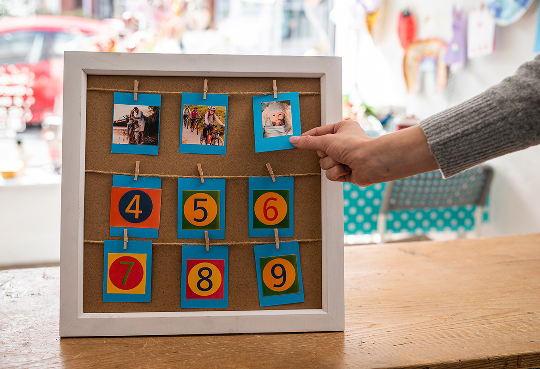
gripper opening for the photograph of baby in hat @ x=275, y=121 - 0.066 m
line length the photograph of baby in hat @ x=275, y=121 to the photograph of cyclist @ x=205, y=125 - 0.093 m
breadth of the green paper square @ x=279, y=273 - 0.051 m
required jaw opening for the photograph of cyclist @ x=205, y=125 - 0.065 m
width of the photograph of family @ x=135, y=124 - 0.060 m
the number card @ x=279, y=274 grip opening - 0.059 m
